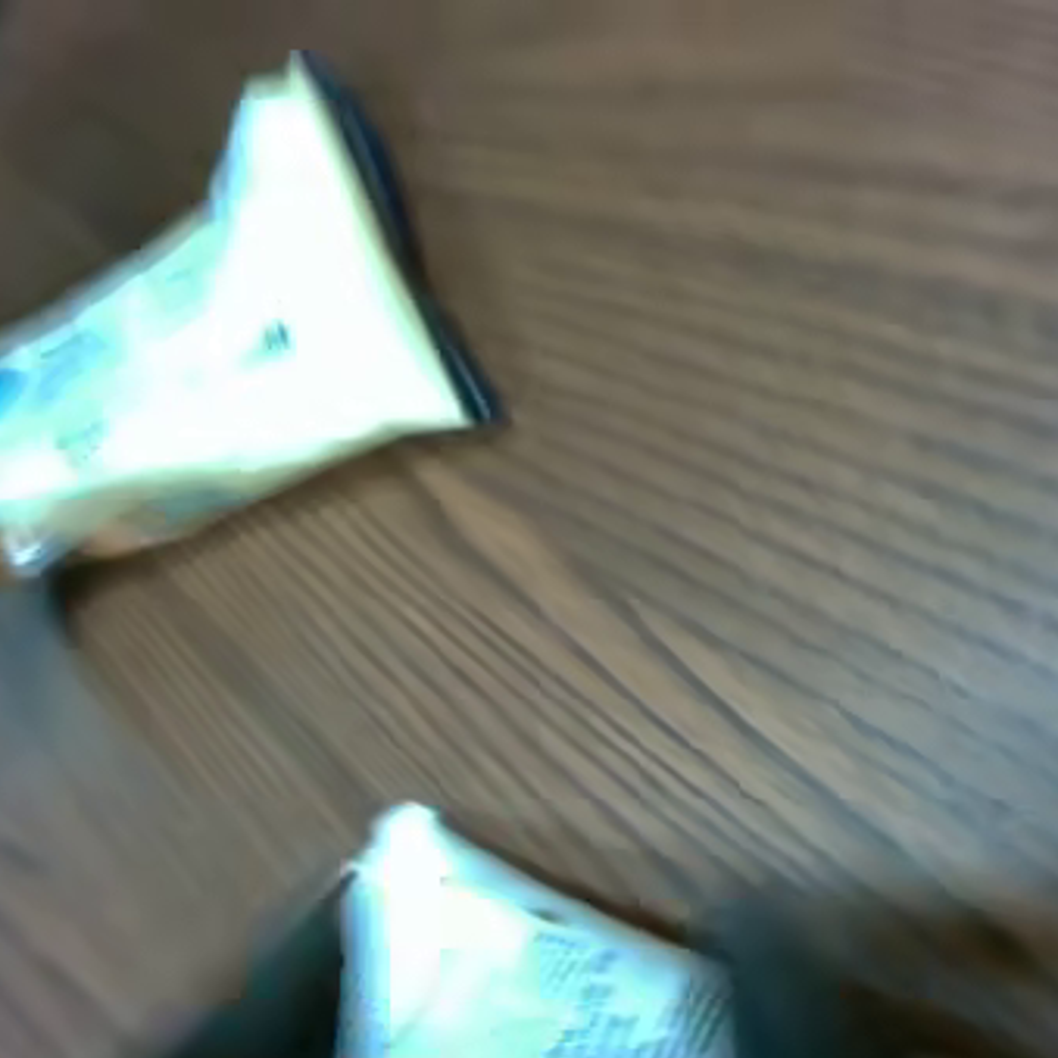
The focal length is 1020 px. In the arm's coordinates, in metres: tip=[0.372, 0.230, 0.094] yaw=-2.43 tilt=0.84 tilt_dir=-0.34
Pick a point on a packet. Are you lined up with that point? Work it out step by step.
Packet: at (251, 357)
Going straight down, the gripper lands at: (814, 889)
Offset right in the image ≈ -0.113 m
Offset up in the image ≈ 0.116 m
Image right, in the arm's axes = (cos(yaw), sin(yaw)) = (cos(-2.43), sin(-2.43)) = (-0.757, -0.653)
Image up, in the arm's axes = (-sin(yaw), cos(yaw)) = (0.653, -0.757)
Move = offset right × image right + offset up × image up = -0.113 × (-0.757, -0.653) + 0.116 × (0.653, -0.757) = (0.161, -0.014) m
New position = tip + move = (0.372, 0.230) + (0.161, -0.014) = (0.533, 0.216) m
Length of the move = √(0.161² + (-0.014)²) = 0.162 m
Lined up (within 0.02 m)? 0.162 ≥ 0.02, so no
